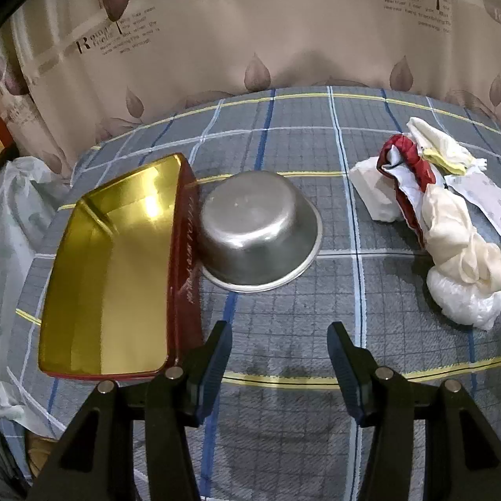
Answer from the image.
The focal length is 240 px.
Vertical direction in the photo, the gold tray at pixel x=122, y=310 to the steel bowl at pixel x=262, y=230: up.
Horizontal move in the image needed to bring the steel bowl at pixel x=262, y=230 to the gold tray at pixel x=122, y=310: left.
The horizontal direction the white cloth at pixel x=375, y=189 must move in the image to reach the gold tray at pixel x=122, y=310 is left.
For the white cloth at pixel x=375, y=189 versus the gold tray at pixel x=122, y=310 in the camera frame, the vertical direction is up.
